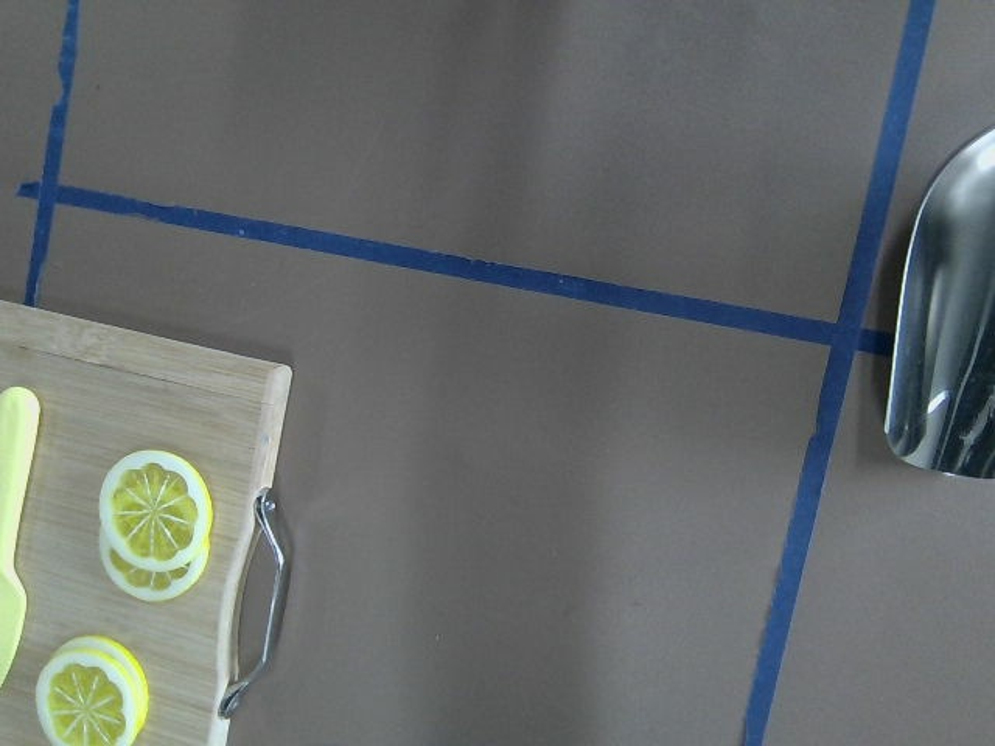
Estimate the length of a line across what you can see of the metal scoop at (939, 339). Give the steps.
Real size ≈ 12.1 cm
Edge pixels: (939, 171), (939, 470)
Apparent size = 470 − 171 = 299 px
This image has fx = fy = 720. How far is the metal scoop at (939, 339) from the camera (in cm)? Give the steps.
Distance = focal length × real size ÷ apparent size = 720 × 12.1 ÷ 299 = 29.1 cm
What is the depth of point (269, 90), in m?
0.353
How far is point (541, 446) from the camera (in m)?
0.338
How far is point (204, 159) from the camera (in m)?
0.361
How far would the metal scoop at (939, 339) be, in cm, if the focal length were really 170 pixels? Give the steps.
Distance = focal length × real size ÷ apparent size = 170 × 12.1 ÷ 299 = 6.9 cm
